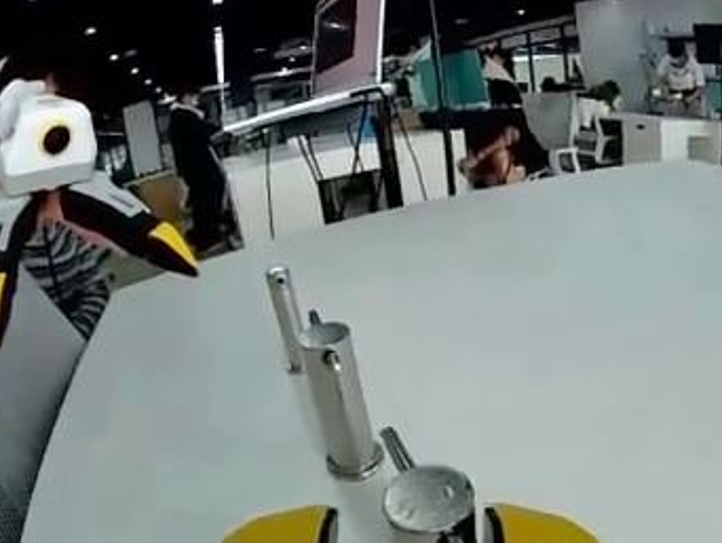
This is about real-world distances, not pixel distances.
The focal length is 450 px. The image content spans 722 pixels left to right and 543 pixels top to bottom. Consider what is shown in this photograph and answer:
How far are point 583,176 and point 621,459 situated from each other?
0.659 m

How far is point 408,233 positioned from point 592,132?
328.3 centimetres

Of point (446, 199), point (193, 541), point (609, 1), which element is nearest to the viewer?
point (193, 541)

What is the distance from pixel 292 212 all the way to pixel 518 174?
1108mm

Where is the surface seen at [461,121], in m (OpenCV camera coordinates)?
(0.430, -0.665, 1.860)

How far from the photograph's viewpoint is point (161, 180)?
4260 mm

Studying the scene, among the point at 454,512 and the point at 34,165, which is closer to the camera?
the point at 454,512

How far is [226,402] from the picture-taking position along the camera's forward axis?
0.800 ft

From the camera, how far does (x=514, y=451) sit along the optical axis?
0.171 m

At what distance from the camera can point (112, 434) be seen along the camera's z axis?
227 millimetres

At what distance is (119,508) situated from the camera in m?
0.169

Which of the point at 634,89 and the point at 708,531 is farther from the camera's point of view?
the point at 634,89

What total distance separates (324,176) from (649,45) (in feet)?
16.075

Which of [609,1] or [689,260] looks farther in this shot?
[609,1]

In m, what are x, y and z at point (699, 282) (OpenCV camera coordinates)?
(0.264, 0.002, 0.278)

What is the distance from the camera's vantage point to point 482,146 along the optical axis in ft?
6.636

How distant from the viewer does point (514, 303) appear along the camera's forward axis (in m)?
0.300

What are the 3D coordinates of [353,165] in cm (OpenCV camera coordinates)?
(-3.5, -46.9, 195.3)

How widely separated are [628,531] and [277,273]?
0.206 metres

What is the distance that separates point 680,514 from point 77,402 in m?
0.360

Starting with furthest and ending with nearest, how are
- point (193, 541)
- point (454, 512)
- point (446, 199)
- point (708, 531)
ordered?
point (446, 199), point (193, 541), point (708, 531), point (454, 512)

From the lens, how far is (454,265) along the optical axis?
38.6 cm

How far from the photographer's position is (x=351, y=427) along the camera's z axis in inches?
6.44
